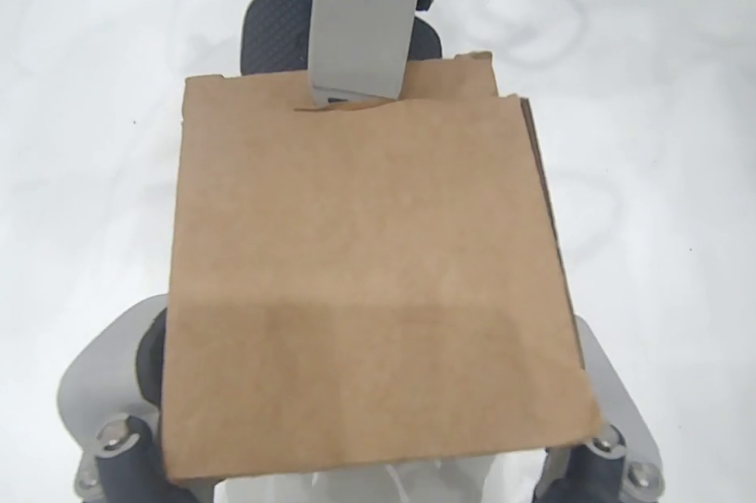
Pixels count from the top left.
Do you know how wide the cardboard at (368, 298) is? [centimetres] 7.8 cm
